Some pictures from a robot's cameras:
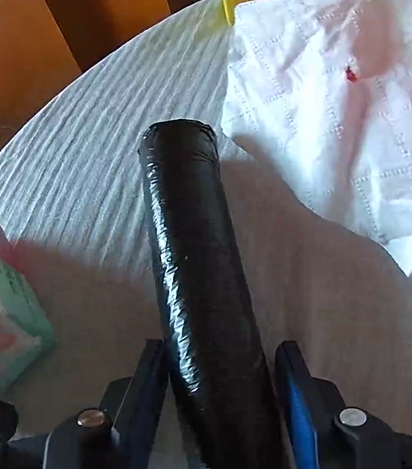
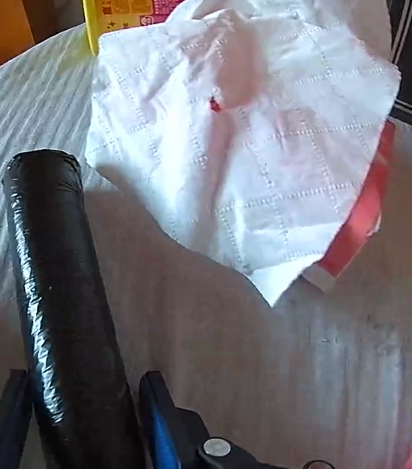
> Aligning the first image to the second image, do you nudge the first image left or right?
left
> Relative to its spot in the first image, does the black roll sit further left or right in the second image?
left
